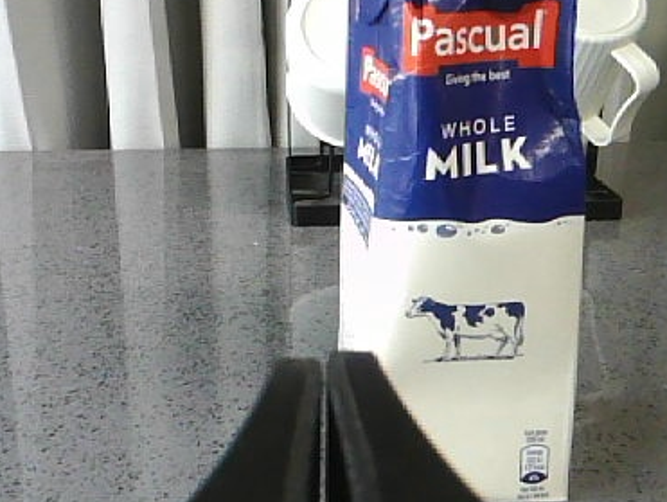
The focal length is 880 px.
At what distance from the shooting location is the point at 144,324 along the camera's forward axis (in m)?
0.448

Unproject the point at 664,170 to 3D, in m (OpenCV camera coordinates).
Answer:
(0.261, -0.064, 0.698)

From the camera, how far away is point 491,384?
288 mm

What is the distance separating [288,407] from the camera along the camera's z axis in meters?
0.098

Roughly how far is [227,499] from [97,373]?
0.340 m

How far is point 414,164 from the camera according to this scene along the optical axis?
0.254m

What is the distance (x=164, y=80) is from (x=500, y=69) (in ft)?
1.740

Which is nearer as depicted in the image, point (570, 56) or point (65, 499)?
point (570, 56)

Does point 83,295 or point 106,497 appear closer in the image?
point 106,497

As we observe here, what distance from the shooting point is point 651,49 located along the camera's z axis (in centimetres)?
78.7

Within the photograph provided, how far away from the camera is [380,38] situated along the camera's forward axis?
285 millimetres

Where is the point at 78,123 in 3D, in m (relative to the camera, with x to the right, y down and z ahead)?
(-0.225, -0.113, 0.779)

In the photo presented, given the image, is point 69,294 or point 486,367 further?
point 69,294

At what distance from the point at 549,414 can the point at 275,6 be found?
51.4cm

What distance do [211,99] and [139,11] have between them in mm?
93

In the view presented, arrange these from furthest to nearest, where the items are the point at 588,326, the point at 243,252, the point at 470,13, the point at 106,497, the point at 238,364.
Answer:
the point at 243,252
the point at 588,326
the point at 238,364
the point at 106,497
the point at 470,13

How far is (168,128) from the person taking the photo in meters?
0.759

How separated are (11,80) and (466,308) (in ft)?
1.889

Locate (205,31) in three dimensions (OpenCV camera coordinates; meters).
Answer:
(-0.107, -0.183, 0.733)

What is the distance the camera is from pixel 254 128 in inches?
29.79

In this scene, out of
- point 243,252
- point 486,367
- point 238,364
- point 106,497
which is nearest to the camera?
point 486,367

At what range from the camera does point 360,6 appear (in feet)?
0.970

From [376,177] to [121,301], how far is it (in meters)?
0.249
